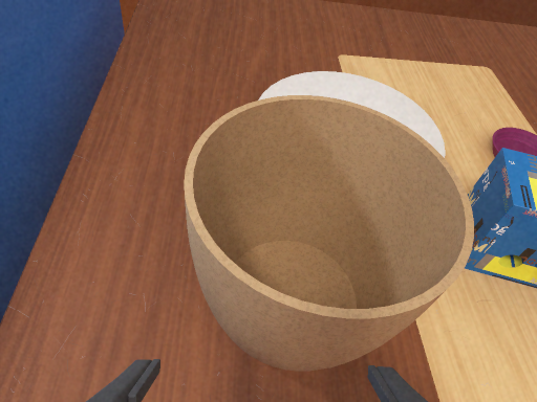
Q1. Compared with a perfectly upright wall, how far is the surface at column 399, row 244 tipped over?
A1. 8 degrees

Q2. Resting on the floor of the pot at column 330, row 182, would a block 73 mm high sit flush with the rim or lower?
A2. yes

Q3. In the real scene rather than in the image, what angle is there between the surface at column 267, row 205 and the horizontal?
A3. 76 degrees

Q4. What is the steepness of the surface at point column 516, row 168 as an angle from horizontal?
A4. 0 degrees

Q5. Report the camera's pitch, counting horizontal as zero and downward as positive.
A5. 49 degrees

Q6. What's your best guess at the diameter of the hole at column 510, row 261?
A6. 20 mm

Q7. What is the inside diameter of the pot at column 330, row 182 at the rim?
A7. 162 mm

